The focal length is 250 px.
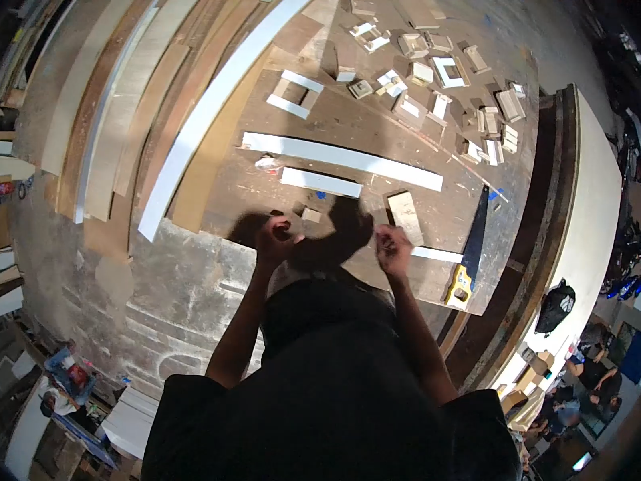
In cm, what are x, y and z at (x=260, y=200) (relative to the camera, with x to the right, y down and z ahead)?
(-15.2, -10.2, 61.3)

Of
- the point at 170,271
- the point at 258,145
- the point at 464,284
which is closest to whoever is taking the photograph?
the point at 258,145

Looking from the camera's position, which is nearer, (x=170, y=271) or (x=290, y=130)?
(x=290, y=130)

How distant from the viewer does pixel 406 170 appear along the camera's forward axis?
0.619 meters

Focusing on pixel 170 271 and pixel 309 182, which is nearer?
pixel 309 182

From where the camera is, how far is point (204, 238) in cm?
129.6

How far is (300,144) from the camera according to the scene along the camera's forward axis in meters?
0.592

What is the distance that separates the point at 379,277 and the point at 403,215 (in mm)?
183

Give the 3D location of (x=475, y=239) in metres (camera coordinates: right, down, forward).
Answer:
(0.489, -0.004, 0.671)

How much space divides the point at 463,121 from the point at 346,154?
402 mm

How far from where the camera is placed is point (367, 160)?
613 millimetres

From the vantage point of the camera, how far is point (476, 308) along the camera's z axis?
727mm

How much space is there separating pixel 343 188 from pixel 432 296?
1.410ft

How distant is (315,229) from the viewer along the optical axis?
63.3 centimetres

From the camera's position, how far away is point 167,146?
51.7 centimetres

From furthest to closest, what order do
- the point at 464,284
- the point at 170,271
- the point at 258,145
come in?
the point at 170,271
the point at 464,284
the point at 258,145

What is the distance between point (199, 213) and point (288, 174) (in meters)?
0.256

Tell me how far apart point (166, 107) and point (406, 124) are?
0.663 meters

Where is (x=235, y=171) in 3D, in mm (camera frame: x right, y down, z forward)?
(-219, -179, 594)

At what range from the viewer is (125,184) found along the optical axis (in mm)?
502

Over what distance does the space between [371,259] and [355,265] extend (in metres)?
0.049

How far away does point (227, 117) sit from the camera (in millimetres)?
547
